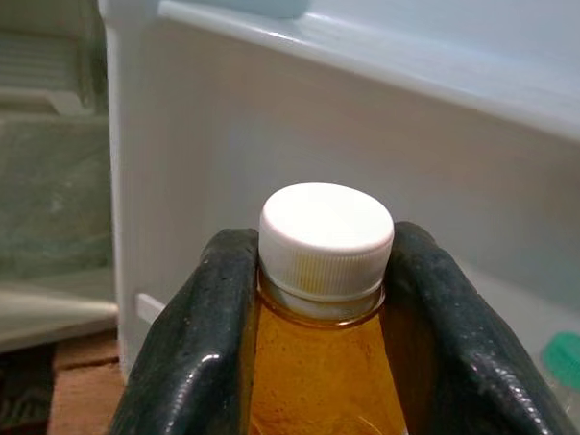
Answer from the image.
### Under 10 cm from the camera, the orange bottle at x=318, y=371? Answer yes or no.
yes

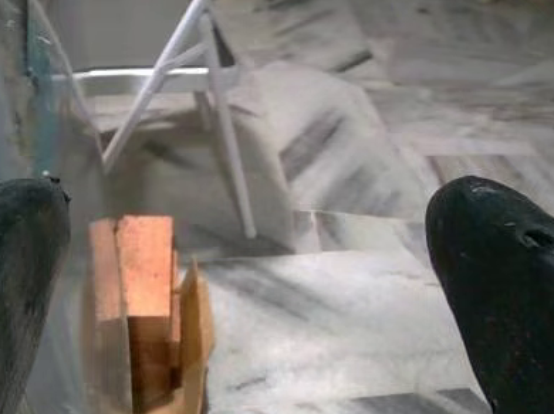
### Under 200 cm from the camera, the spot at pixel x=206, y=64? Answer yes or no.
yes

